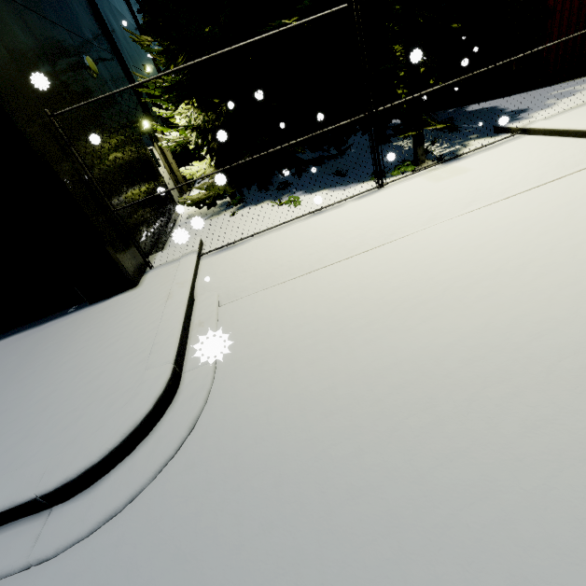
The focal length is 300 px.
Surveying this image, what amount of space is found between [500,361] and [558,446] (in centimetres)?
72

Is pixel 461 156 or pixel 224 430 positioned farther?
pixel 461 156

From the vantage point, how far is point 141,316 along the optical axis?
4.58 m

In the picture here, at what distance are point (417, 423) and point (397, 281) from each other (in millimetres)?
1905

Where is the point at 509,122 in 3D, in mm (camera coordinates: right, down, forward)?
(4523, -3555, 6229)

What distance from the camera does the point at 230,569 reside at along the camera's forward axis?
190 cm

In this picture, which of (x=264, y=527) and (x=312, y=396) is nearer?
(x=264, y=527)

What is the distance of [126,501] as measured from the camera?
2.45 metres

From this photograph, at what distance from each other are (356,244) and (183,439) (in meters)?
3.63

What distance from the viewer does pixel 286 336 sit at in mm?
3569

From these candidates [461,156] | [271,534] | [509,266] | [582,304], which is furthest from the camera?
[461,156]

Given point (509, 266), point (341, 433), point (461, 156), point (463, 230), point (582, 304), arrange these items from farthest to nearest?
1. point (461, 156)
2. point (463, 230)
3. point (509, 266)
4. point (582, 304)
5. point (341, 433)

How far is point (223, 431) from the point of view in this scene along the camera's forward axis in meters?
2.76

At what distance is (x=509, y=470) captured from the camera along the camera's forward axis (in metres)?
1.87

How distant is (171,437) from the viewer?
2.80 metres

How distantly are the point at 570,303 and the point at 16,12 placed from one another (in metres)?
9.63

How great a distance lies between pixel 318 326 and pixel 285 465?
159cm

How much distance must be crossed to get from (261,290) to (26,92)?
4.66 meters

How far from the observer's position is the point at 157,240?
804 cm

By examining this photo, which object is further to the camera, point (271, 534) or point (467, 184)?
point (467, 184)

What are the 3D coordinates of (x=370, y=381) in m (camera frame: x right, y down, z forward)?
(0.71, 0.80, 2.70)

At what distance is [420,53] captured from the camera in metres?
4.52

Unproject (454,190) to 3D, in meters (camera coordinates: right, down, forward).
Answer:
(2.80, -1.77, 5.17)
